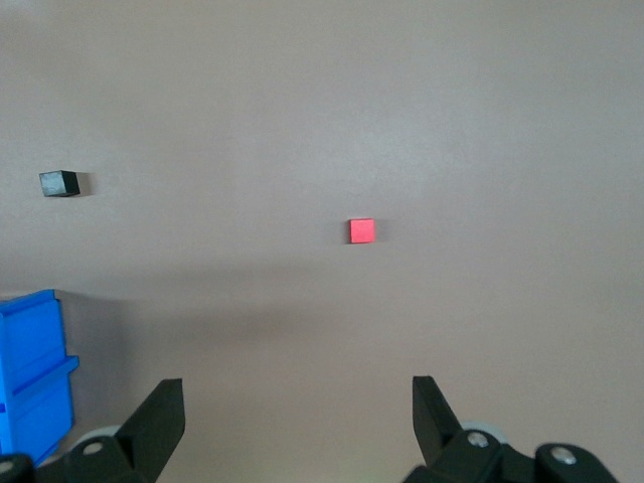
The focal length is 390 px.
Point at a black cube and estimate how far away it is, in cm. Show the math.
Pixel: (59, 183)
Edge pixels: (60, 170), (60, 196)
Size in the image = 196 - 170 = 26 px
Actual size ~ 4.0 cm
Depth = focal length * actual size / size in the image = 390 * 4.0 / 26 = 60.0 cm
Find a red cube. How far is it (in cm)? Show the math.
Pixel: (362, 229)
Edge pixels: (347, 231), (375, 231)
Size in the image = 375 - 347 = 28 px
Actual size ~ 4.3 cm
Depth = focal length * actual size / size in the image = 390 * 4.3 / 28 = 59.9 cm
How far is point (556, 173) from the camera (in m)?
0.622
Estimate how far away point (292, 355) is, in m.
0.652
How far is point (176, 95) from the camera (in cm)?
60.6
